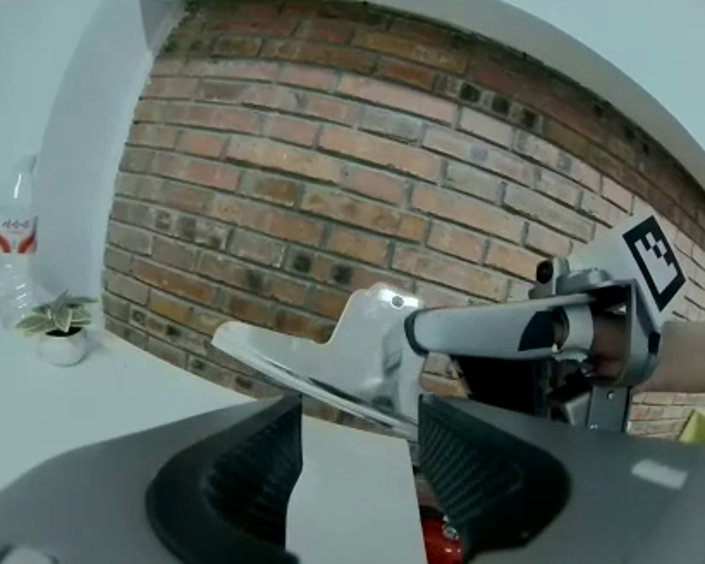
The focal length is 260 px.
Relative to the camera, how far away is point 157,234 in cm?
47.5

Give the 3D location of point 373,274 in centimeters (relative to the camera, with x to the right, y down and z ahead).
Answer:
(3.9, -1.4, 46.7)

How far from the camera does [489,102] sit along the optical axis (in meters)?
0.405

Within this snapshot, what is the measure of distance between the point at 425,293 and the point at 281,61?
1.769ft

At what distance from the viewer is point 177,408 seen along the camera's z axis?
241 mm

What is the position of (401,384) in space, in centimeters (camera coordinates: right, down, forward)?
(2.7, 5.7, 13.8)

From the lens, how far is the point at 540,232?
440mm

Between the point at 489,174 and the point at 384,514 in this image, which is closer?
the point at 384,514

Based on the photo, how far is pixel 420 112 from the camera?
1.370 ft

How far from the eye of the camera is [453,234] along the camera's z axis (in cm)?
45.0

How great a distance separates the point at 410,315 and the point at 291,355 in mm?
72

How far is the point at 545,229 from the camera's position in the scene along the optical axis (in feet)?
1.437

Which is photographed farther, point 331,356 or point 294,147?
point 294,147

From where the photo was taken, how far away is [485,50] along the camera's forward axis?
38.4 cm

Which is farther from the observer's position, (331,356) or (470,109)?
(470,109)

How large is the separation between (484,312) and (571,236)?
50.7cm

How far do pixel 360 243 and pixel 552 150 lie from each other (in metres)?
0.442
